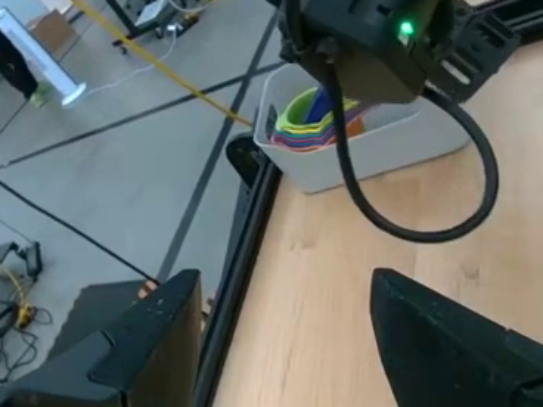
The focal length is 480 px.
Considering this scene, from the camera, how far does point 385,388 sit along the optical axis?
0.329 metres

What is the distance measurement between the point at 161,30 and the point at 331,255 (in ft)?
13.044

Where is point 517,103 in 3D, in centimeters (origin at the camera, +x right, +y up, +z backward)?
(21.9, 8.9, -44.1)

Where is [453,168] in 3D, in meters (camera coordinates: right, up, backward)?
(0.159, 0.030, -0.430)

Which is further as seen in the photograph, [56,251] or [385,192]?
[56,251]

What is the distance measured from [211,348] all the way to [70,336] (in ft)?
5.844

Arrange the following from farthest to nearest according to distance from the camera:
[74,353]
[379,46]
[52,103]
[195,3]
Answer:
[52,103] > [195,3] > [379,46] > [74,353]

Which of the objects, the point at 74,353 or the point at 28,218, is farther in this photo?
the point at 28,218

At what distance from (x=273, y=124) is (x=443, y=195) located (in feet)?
0.616

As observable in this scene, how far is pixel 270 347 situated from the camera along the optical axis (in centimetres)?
40.0

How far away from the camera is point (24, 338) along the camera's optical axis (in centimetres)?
213.8

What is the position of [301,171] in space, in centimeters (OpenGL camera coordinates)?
(2.9, 3.1, -47.4)

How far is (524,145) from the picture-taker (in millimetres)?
408

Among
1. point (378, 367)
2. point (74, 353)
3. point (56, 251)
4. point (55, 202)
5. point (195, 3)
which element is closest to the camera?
point (74, 353)

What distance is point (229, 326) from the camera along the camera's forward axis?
1.410 feet

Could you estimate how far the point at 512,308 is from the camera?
0.324 metres

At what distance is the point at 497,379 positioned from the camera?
0.207 ft

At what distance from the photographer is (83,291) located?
2.125 metres

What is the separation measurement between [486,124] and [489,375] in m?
0.425

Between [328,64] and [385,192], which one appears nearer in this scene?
[328,64]

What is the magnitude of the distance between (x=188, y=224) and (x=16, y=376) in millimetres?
989

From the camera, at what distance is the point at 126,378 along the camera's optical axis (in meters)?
0.059

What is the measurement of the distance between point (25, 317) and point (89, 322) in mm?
523
